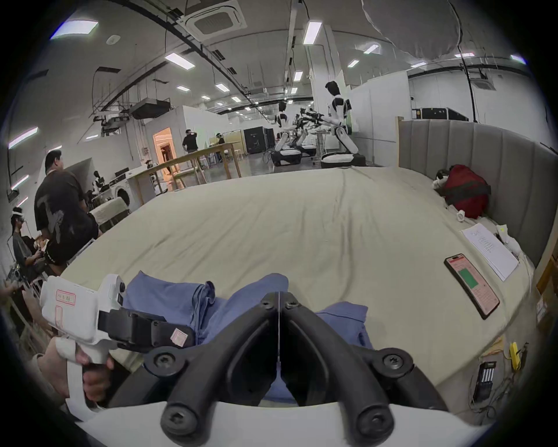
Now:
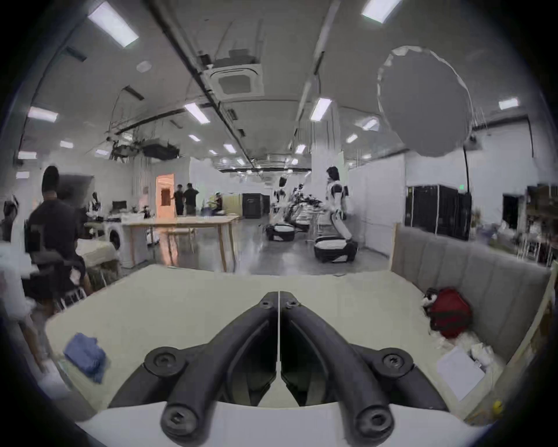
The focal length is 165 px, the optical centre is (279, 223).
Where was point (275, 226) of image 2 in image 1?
[281, 151]
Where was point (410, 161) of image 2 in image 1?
[418, 88]
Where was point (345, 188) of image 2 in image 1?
[347, 101]
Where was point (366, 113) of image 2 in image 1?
[365, 37]
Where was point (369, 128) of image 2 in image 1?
[370, 52]
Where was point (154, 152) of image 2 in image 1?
[145, 112]
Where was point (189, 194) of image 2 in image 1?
[188, 139]
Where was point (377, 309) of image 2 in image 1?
[387, 184]
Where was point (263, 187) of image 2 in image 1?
[265, 122]
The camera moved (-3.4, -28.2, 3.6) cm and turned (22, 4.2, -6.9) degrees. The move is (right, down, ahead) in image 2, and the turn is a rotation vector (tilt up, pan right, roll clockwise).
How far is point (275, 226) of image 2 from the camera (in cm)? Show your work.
In image 1: (281, 151)
Lens distortion: small
With the camera's turn undone = (281, 151) rotated by (-22, -4.2, 6.9) degrees = (273, 218)
Shift in y = 218 - 226 = -8 px, too small to triangulate
Depth ≈ 389.1 cm
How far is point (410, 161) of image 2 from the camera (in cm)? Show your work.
In image 1: (418, 88)
Lens distortion: too large to triangulate
Depth ≈ 571.5 cm
